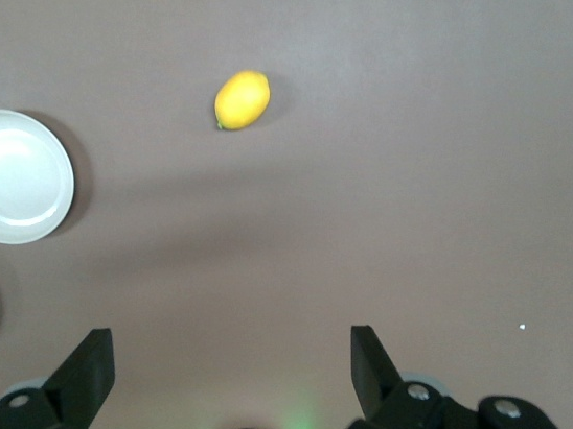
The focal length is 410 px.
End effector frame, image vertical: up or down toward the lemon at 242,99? The answer is up.
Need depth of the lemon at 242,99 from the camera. Around 525 mm.
